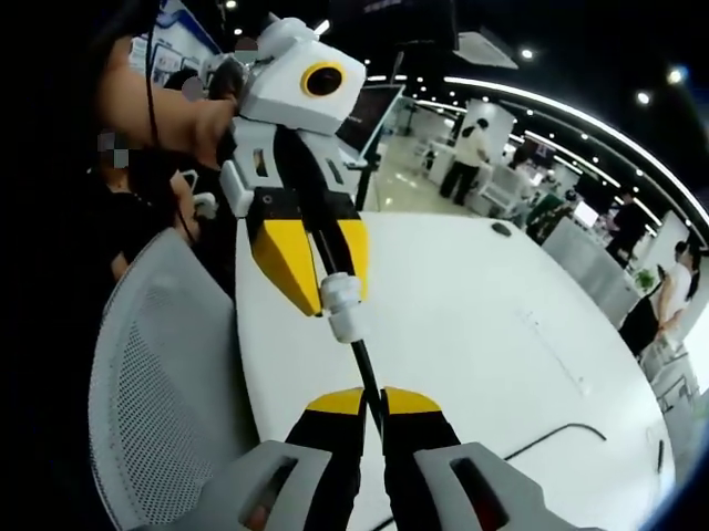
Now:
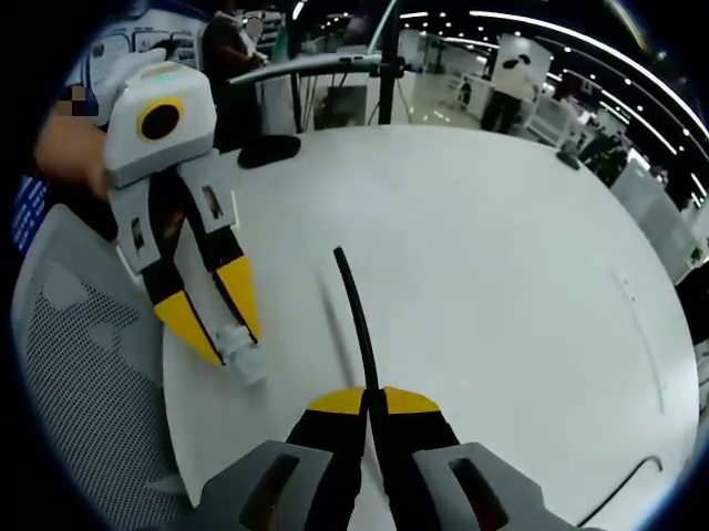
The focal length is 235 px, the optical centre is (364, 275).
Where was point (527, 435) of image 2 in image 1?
[448, 382]
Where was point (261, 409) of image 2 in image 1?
[314, 363]
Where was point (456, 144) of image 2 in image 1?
[410, 228]
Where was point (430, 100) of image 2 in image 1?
[397, 163]
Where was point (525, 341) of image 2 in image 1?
[441, 338]
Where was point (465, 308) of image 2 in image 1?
[408, 322]
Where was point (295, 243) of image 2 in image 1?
hidden
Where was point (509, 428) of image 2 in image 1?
[436, 376]
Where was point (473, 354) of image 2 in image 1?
[412, 341]
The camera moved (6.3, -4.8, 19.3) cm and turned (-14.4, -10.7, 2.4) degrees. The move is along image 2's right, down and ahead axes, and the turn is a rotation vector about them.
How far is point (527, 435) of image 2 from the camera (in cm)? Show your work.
Same point in image 1: (448, 382)
Lens distortion: too large to triangulate
Depth ≈ 11.4 cm
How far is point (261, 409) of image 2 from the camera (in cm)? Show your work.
Same point in image 1: (314, 363)
Lens distortion: too large to triangulate
Depth ≈ 12.6 cm
